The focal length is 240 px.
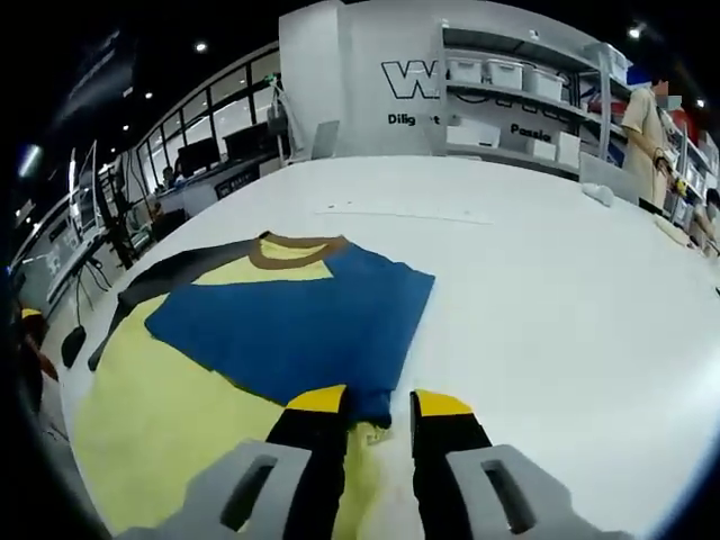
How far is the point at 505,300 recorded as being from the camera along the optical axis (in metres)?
0.190

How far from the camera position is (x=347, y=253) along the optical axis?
26.4cm

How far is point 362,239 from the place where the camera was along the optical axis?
0.972 feet

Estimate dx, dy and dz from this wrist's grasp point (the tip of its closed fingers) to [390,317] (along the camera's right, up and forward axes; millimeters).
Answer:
(3, 28, 54)

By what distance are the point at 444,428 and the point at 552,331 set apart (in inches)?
5.98

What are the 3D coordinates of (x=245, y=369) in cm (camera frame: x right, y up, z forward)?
(-9.4, -6.5, 15.0)

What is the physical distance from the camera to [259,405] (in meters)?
0.128

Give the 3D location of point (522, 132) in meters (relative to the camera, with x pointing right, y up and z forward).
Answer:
(1.518, 1.522, 1.699)

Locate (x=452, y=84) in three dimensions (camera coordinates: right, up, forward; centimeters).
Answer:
(59.2, 146.6, 123.8)

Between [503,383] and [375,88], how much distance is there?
265.8cm

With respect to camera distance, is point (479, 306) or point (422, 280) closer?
point (479, 306)

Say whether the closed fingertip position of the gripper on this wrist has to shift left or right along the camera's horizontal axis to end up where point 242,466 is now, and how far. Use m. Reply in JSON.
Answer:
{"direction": "left", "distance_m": 0.047}

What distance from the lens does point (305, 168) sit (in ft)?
2.628

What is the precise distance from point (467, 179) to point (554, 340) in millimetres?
484

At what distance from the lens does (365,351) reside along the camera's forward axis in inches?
6.25

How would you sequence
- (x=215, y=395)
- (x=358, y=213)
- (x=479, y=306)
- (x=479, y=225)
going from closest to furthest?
(x=215, y=395) < (x=479, y=306) < (x=479, y=225) < (x=358, y=213)

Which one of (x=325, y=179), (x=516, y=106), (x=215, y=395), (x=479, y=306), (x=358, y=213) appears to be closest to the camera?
(x=215, y=395)

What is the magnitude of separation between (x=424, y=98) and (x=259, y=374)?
101.80 inches

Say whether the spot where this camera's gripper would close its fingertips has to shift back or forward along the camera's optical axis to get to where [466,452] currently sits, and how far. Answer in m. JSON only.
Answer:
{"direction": "back", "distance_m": 0.072}

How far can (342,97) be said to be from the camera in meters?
1.775

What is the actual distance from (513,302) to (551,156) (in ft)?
7.060

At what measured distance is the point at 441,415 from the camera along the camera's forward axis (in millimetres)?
78

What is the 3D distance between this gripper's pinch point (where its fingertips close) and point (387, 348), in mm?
33

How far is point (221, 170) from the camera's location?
167.9cm

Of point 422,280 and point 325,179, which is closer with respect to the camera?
point 422,280

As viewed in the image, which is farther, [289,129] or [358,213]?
[289,129]

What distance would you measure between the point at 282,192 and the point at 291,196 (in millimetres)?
61
